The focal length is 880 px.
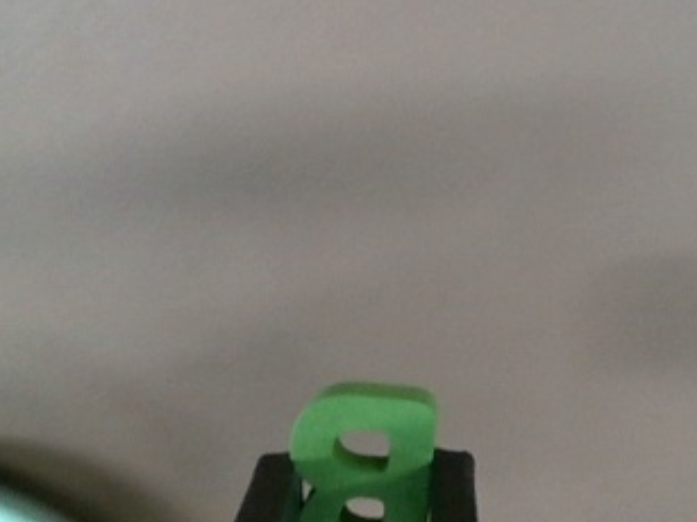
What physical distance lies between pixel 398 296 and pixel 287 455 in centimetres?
10.1

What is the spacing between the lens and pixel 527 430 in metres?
0.258

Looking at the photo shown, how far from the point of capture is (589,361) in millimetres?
247

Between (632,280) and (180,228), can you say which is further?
(180,228)

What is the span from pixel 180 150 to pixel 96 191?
0.099ft

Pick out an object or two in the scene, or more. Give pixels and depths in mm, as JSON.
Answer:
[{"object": "green letter", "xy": [366, 477], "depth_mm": 151}]

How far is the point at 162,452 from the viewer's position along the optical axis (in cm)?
28.7

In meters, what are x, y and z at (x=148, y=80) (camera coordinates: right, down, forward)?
(-0.056, -0.051, 0.251)

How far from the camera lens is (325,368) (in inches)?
10.48

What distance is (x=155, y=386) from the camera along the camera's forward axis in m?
0.281

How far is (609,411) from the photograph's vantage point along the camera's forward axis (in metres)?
0.251

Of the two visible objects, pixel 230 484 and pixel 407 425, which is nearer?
pixel 407 425

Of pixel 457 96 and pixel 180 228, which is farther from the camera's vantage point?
pixel 180 228

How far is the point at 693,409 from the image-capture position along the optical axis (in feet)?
0.803

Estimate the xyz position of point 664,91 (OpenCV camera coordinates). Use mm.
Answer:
(82, -44, 220)

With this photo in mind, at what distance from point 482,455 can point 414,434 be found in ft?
0.396

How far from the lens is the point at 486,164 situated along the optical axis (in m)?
0.236

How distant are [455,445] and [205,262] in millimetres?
92
